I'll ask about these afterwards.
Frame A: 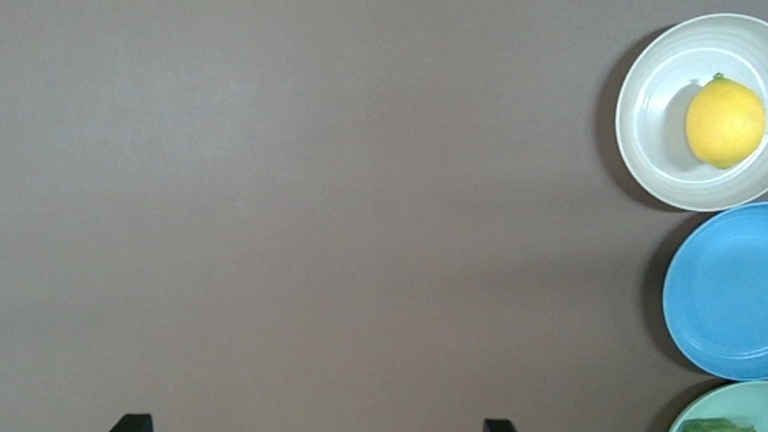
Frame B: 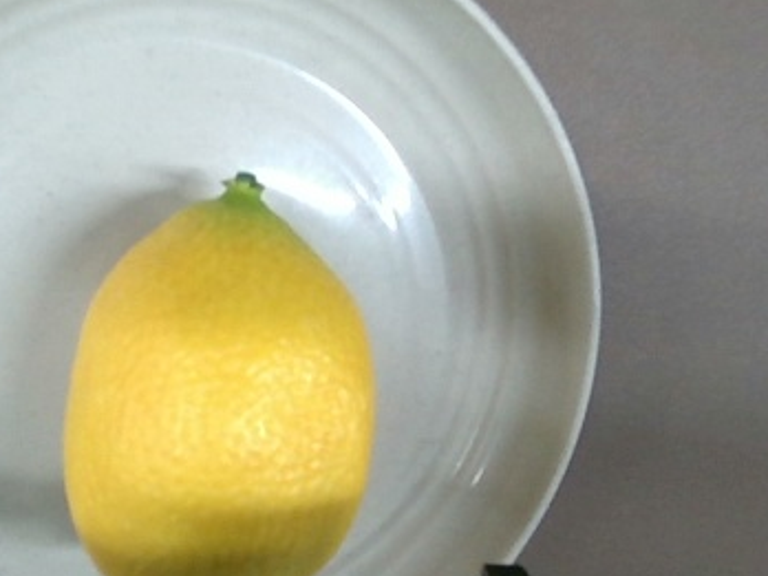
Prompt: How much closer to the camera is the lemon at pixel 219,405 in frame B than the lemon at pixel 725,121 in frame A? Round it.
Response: 15 inches.

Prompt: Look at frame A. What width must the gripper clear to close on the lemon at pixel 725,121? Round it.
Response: 3 inches.

